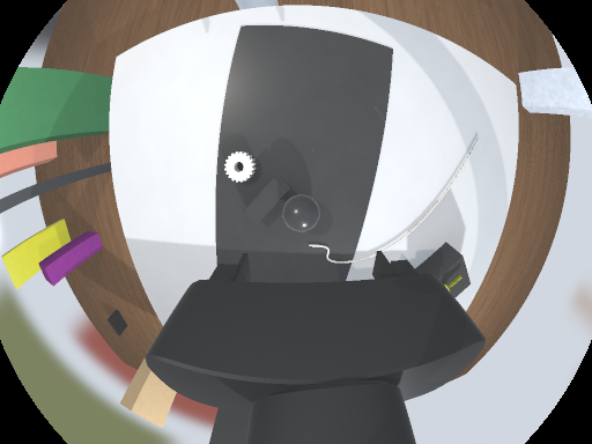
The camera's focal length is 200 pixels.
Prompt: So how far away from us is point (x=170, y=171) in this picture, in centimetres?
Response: 26.9 centimetres.

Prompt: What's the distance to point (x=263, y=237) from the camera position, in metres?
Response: 0.302 metres.

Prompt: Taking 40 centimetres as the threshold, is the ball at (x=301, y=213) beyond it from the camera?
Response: No.

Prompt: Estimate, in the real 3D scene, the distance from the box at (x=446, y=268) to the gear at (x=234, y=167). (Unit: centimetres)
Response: 37.2 centimetres.

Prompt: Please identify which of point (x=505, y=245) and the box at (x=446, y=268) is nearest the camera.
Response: The box at (x=446, y=268).

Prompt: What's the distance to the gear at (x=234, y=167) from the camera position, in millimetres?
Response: 251 millimetres.

